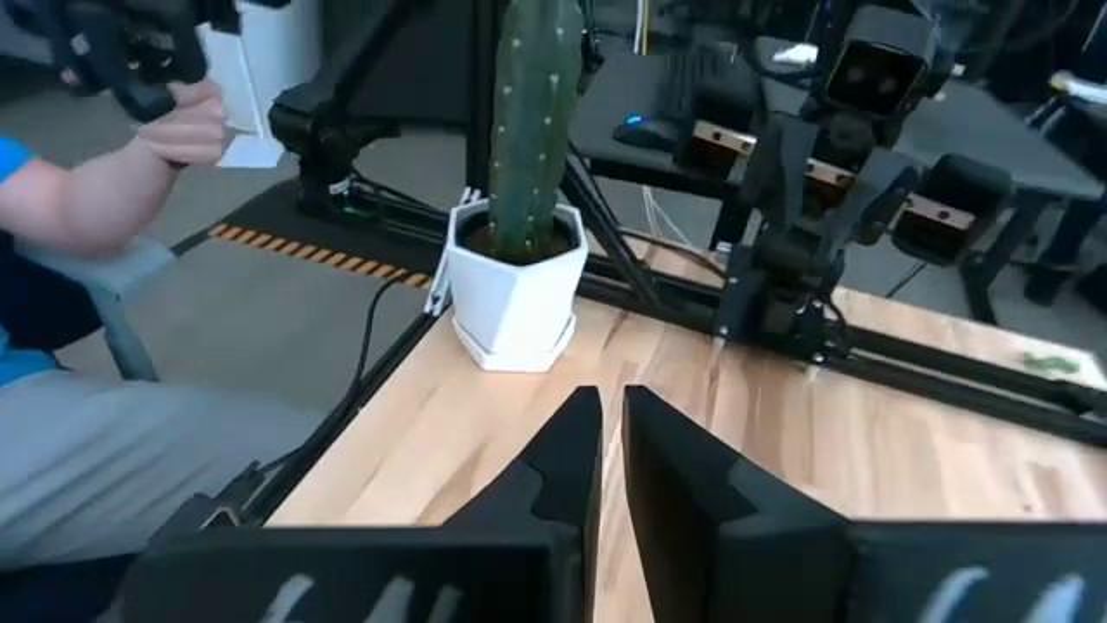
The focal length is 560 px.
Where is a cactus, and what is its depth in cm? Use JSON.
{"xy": [516, 244], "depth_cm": 52.0}
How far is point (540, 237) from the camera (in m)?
0.53
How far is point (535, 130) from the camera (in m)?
0.45
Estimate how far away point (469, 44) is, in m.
0.57
